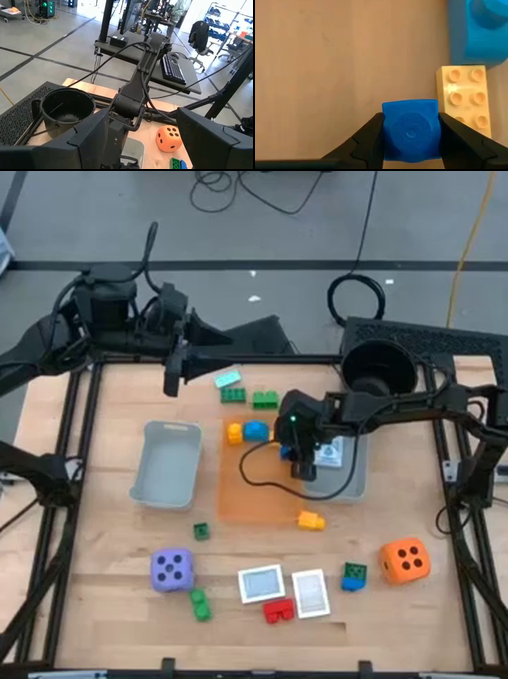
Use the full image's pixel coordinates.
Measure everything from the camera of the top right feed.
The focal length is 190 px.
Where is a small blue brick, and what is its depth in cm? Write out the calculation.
Pixel: (410, 136)
Edge pixels: (410, 99), (413, 162)
Span in pixels = sqrt((413 - 410)**2 + (162 - 99)**2) = 63 px
Actual span ~ 2.8 cm
Depth = focal length * actual span / span in pixels = 190 * 2.8 / 63 = 8.4 cm
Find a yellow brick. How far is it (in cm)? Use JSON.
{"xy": [464, 99], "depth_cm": 13.7}
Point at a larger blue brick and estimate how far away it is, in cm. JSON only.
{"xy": [486, 22], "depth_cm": 12.0}
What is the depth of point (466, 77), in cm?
14.0
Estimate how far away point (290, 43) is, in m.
0.16
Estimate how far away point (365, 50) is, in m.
0.16
